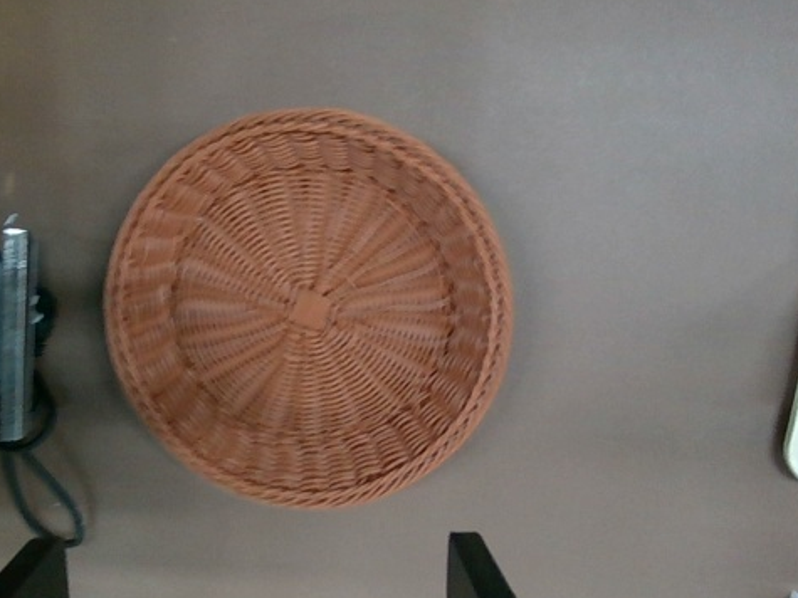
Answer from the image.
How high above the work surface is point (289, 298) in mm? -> It's 17mm up.
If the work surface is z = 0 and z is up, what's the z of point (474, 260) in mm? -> Its height is 48mm.
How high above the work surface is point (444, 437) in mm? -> It's 55mm up.
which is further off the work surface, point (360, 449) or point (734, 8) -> It's point (360, 449).
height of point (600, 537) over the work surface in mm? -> Its height is 0mm.
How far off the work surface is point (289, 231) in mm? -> It's 17mm up.
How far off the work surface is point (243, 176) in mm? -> It's 21mm up.
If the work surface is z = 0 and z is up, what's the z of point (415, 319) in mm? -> Its height is 15mm.
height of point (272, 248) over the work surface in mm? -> Its height is 16mm.
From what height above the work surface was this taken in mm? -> It's 511mm up.
